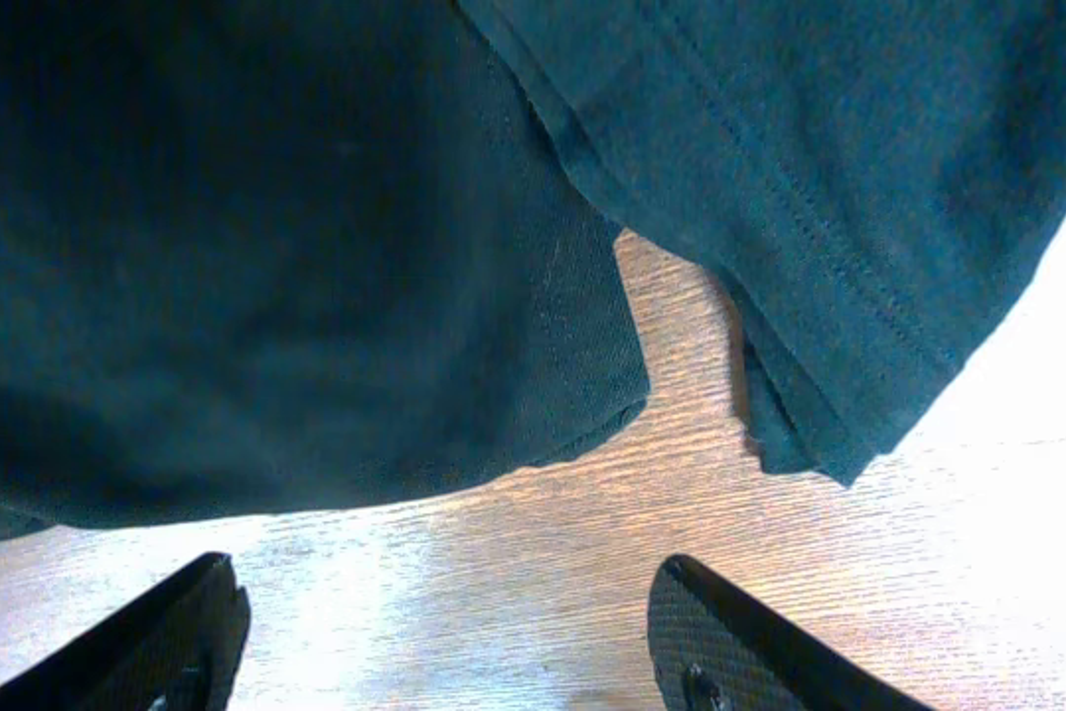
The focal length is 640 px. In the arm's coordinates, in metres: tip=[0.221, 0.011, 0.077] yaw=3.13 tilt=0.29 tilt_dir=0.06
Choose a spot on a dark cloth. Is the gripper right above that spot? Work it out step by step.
Dark cloth: at (220, 269)
Where the gripper would land: (533, 362)
Gap right in the image ≈ -0.094 m
Gap up in the image ≈ 0.013 m
Image right, in the arm's axes = (cos(yaw), sin(yaw)) = (cos(3.13), sin(3.13)) = (-1.000, 0.012)
Image up, in the arm's axes = (-sin(yaw), cos(yaw)) = (-0.012, -1.000)
Move = gap right · image right + gap up · image up = -0.094 · (-1.000, 0.012) + 0.013 · (-0.012, -1.000) = (0.094, -0.014) m
New position = tip + move = (0.221, 0.011) + (0.094, -0.014) = (0.315, -0.003) m
Distance to move = √(0.094² + (-0.014)²) = 0.095 m
Lined up (within 0.02 m)? 0.095 ≥ 0.02, so no
